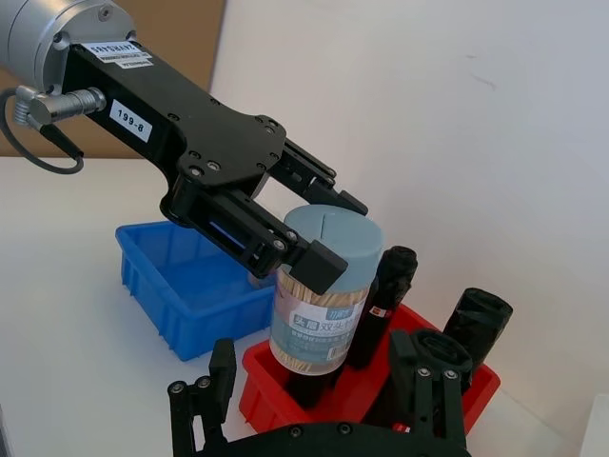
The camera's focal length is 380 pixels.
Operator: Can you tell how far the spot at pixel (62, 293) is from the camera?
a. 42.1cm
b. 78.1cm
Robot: a.
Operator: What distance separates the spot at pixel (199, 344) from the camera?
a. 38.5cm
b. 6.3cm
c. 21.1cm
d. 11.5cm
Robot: a.
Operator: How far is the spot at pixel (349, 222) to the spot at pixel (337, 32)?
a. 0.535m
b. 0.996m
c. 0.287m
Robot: a.
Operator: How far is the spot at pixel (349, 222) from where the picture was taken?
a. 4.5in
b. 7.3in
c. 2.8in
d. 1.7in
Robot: b.
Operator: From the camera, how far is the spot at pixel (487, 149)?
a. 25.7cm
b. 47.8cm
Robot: b.
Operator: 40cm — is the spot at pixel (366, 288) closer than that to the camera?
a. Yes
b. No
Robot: a.
